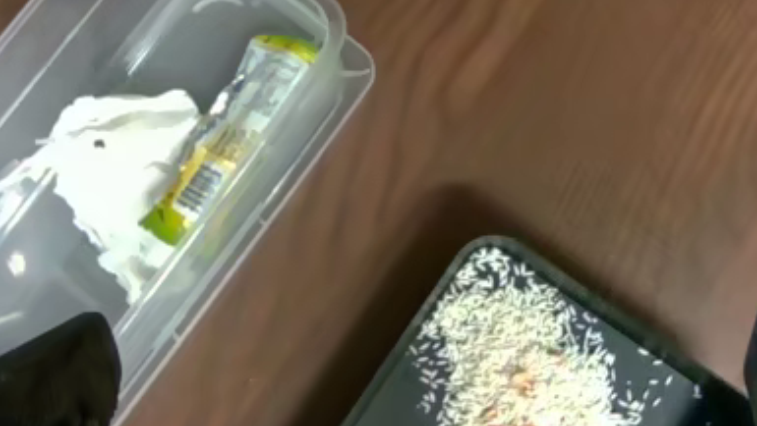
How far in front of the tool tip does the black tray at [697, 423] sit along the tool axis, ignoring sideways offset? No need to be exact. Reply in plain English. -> Roughly 19 cm ahead of the tips.
